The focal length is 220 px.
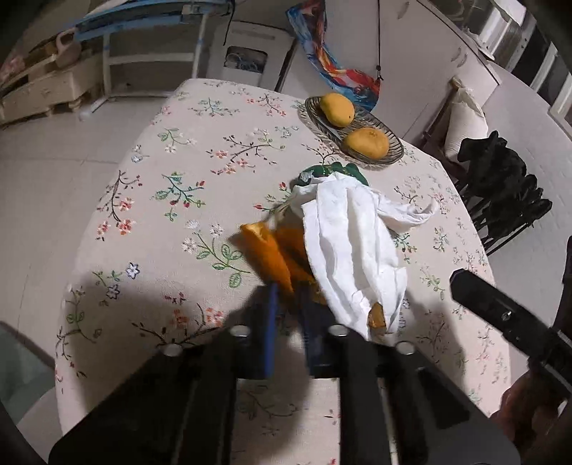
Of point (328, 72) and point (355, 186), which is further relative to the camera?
point (328, 72)

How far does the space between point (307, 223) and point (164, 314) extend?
89mm

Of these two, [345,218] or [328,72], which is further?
[328,72]

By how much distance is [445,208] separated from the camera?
0.867 feet

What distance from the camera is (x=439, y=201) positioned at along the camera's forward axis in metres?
0.267

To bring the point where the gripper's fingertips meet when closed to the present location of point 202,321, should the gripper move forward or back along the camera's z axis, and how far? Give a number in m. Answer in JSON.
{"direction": "back", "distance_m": 0.026}

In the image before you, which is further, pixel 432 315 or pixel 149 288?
pixel 432 315

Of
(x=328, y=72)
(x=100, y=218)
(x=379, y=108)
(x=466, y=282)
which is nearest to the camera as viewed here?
(x=466, y=282)

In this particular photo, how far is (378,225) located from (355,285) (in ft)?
0.124

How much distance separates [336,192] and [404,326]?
11.7 cm

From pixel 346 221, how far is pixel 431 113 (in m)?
1.369

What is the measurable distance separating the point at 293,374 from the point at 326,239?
2.99 inches

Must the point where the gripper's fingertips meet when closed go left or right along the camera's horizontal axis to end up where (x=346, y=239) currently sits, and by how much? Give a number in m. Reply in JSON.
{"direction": "right", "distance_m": 0.033}

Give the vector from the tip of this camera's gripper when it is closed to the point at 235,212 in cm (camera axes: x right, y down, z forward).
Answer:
(-3.4, -4.8, 1.6)

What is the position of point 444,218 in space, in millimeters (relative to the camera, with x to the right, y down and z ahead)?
(221, -20, 248)

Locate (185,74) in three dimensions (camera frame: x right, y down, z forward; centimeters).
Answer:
(-55.2, -88.0, 90.1)

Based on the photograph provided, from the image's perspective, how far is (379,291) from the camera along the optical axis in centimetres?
10.8

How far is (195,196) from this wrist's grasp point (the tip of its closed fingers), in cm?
8.7

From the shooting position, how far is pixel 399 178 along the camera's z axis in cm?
25.4

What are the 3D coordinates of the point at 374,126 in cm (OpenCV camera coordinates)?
(14.3, -16.9, 30.2)

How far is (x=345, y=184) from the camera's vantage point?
126mm

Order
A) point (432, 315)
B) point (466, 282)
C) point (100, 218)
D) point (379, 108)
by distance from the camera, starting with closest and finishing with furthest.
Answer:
1. point (466, 282)
2. point (100, 218)
3. point (432, 315)
4. point (379, 108)

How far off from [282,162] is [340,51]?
3.166ft

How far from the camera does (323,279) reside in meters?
0.103

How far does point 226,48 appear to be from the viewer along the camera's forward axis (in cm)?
71.4

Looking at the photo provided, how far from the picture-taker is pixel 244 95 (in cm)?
23.8

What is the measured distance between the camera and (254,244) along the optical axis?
127 mm
